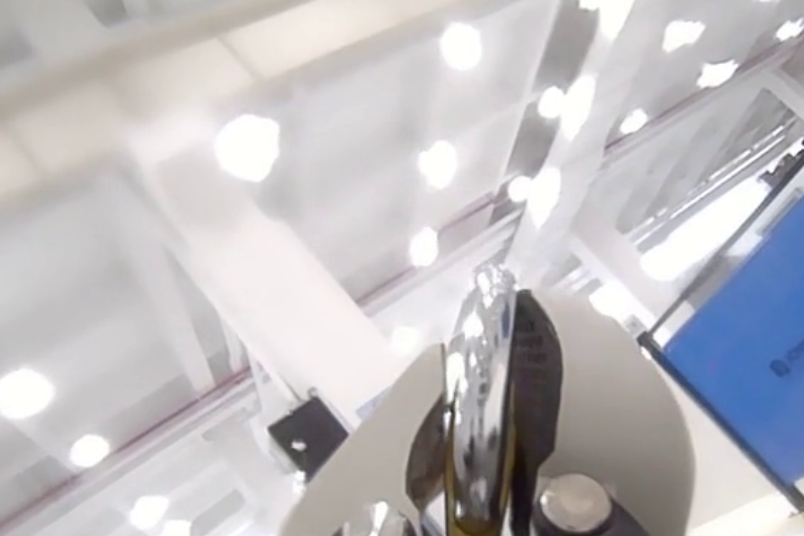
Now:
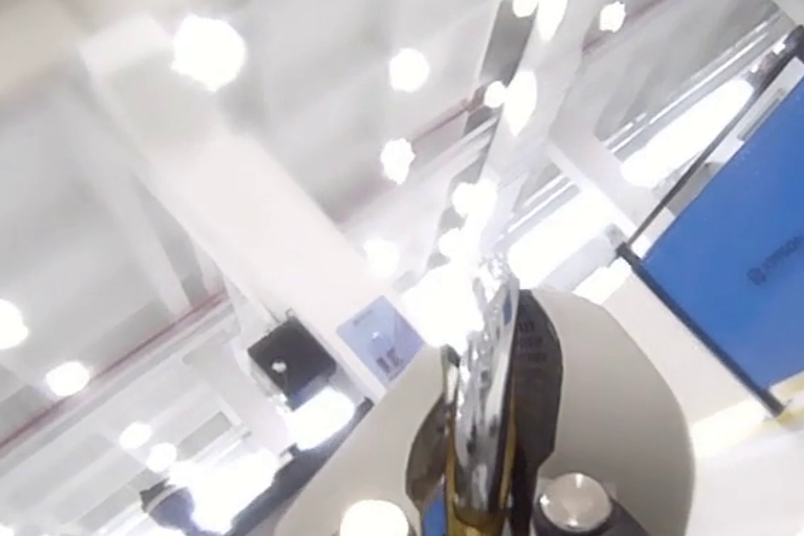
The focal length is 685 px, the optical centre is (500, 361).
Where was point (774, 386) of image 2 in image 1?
[800, 480]
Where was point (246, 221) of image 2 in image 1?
[275, 302]
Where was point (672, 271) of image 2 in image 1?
[694, 361]
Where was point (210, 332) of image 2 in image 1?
[231, 410]
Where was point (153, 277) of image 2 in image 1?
[181, 353]
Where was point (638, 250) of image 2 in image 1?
[659, 340]
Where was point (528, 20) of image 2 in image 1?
[553, 121]
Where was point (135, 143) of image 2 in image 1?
[174, 225]
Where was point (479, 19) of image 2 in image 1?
[507, 120]
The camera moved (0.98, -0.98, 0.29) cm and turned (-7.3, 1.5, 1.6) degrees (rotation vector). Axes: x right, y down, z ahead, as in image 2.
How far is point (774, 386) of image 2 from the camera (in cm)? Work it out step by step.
Same point in image 1: (800, 480)
Lens distortion: small
With the camera's turn undone = (800, 480) rotated by (7.3, -1.5, -1.6) degrees = (777, 383)
Parallax in x = 777 − 774 = 3 px, too small to triangulate
Estimated depth ≈ 307.3 cm
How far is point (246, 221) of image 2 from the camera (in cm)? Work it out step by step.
Same point in image 1: (275, 302)
Lens distortion: small
With the camera's turn undone = (275, 302) rotated by (7.3, -1.5, -1.6) degrees = (248, 218)
Parallax in y = 218 − 221 = -3 px, too small to triangulate
Estimated depth ≈ 333.3 cm
